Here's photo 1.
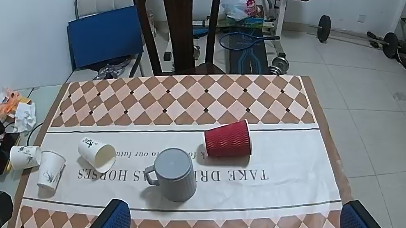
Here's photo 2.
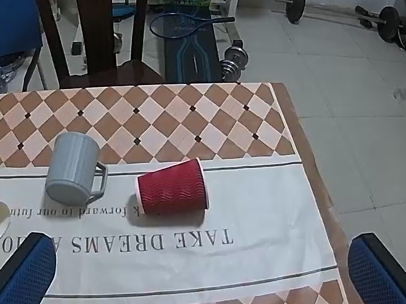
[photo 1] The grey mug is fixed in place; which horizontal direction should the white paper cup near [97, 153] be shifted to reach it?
right
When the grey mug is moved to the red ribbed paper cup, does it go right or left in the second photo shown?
right
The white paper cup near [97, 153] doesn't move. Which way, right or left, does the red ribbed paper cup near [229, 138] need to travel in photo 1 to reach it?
left
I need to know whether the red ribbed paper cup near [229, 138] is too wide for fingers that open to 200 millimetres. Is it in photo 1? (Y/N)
N
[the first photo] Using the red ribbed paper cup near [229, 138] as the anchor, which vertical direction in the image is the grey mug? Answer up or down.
down
